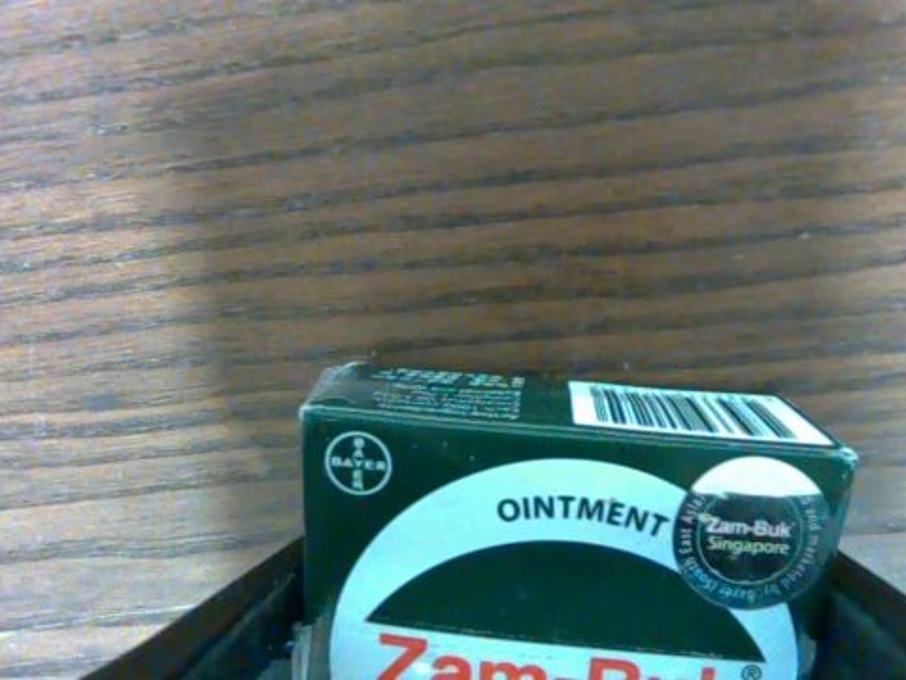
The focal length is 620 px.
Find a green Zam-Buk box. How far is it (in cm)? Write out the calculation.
Position in the image: (572, 529)
Edge pixels: (306, 521), (842, 521)
Size in the image = 842 − 306 = 536 px
True size ≈ 6.1 cm
Distance = focal length × true size / size in the image = 620 × 6.1 / 536 = 7.1 cm
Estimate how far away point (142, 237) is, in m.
0.090
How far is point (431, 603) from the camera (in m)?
0.071
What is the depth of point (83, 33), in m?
0.084
